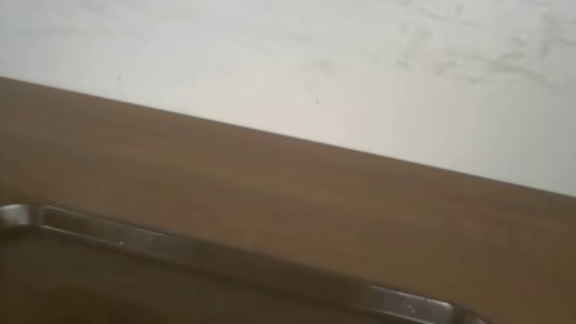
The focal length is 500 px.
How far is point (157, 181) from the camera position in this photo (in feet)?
1.608

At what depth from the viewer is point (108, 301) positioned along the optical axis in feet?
1.091

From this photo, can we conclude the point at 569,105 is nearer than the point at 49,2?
Yes

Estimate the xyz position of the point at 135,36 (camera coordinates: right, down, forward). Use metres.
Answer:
(-0.193, -0.159, 0.629)

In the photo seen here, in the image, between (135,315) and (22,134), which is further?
(22,134)

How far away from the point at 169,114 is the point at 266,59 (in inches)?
5.87

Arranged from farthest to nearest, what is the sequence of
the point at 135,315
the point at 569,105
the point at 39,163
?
1. the point at 569,105
2. the point at 39,163
3. the point at 135,315

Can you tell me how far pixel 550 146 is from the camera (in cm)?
58.5

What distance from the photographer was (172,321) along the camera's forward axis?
0.325 m

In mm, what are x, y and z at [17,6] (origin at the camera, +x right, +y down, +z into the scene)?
(-356, -204, 643)

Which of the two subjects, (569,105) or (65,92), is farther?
(65,92)

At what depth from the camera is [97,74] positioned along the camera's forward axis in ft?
2.169

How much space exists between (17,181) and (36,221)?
80 millimetres

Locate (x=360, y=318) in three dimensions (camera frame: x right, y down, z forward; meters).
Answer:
(0.052, 0.113, 0.357)

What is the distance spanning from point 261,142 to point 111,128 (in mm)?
181

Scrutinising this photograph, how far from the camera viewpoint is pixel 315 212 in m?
0.483

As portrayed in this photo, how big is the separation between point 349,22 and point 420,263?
0.287 m

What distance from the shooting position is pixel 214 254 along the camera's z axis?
1.261 feet

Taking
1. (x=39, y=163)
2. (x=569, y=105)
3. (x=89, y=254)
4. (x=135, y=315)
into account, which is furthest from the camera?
(x=569, y=105)

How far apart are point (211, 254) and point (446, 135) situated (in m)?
0.347

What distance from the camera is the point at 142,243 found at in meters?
0.388

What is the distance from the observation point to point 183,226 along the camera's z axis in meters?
0.428

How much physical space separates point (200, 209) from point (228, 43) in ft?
0.803
